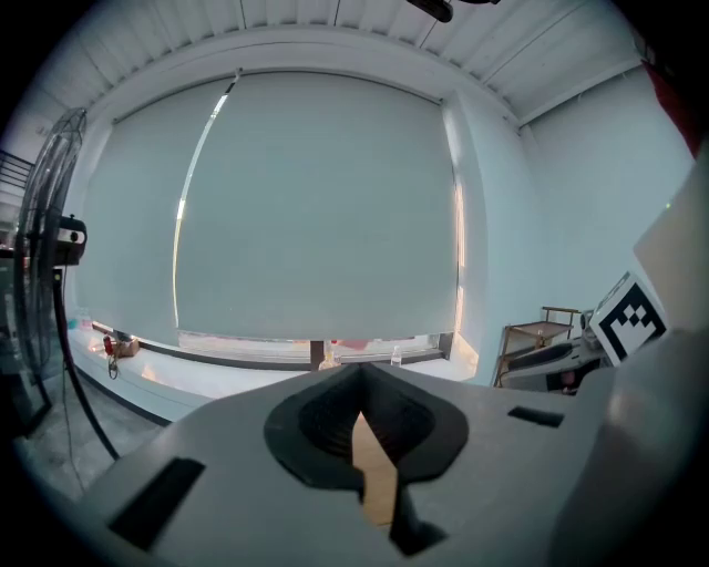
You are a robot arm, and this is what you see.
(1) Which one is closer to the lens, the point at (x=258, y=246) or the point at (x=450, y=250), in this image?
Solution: The point at (x=258, y=246).
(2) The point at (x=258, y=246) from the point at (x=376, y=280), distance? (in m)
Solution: 0.64 m.
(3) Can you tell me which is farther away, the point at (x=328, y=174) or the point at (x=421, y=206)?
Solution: The point at (x=421, y=206).
